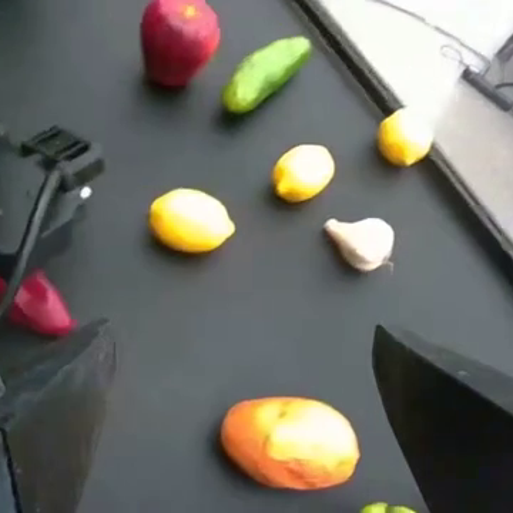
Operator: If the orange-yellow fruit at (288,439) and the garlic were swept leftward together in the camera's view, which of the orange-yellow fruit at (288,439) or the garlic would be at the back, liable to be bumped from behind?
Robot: the garlic
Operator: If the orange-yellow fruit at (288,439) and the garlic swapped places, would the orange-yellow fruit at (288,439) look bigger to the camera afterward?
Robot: no
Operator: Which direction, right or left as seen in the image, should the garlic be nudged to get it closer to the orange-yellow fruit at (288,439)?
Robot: left
